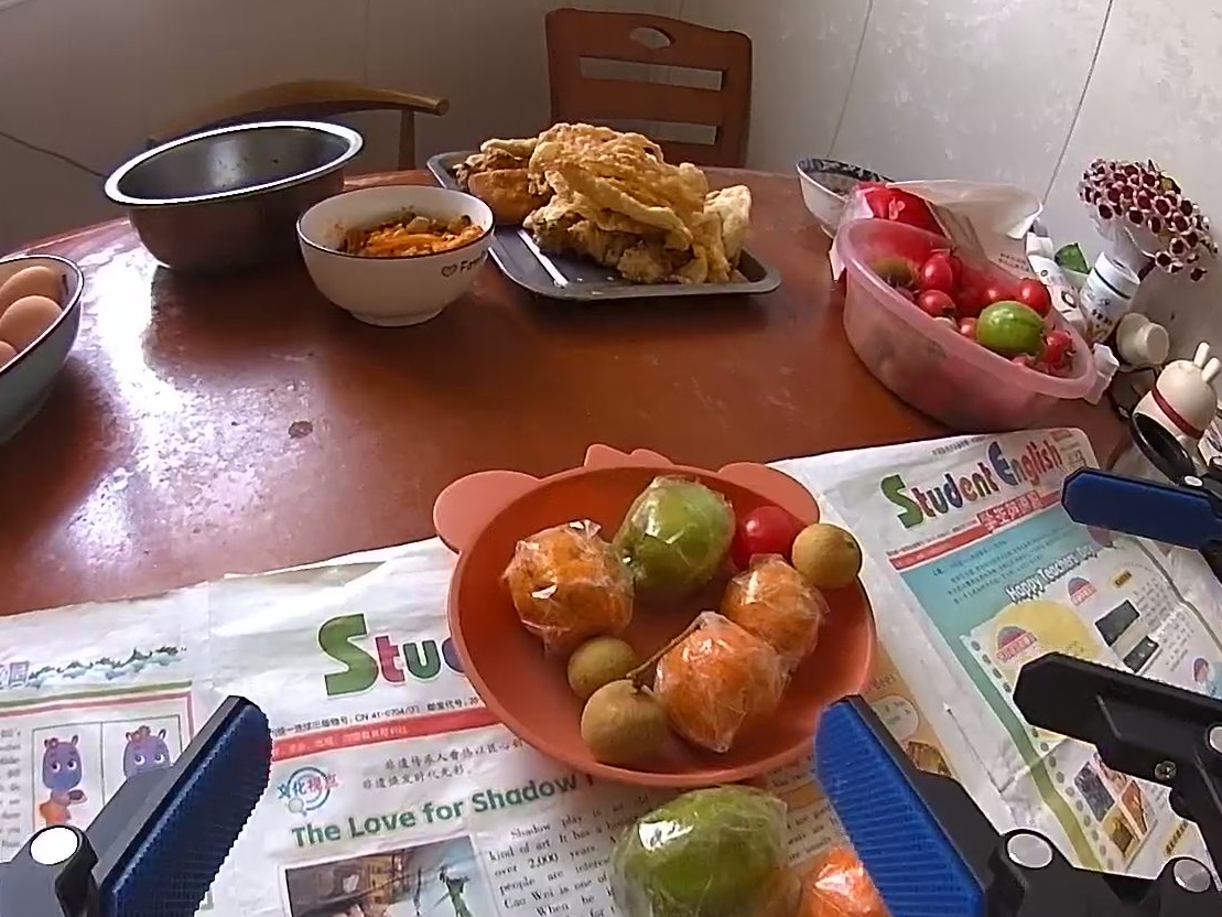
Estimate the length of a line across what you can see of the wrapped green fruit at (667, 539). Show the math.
Physical span: about 4.0 cm
Edges: (626, 514), (720, 572)
Span in pixels = sqrt((720 - 626)^2 + (572 - 514)^2) = 110 px
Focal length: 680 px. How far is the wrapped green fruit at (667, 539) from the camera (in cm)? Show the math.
Depth = focal length * physical span / span in pixels = 680 * 4.0 / 110 = 24.7 cm
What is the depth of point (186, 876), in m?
0.076
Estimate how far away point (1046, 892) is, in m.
0.054
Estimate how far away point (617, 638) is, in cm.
22.3
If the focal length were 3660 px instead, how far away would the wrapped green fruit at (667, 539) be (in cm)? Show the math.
Depth = focal length * physical span / span in pixels = 3660 * 4.0 / 110 = 133.1 cm
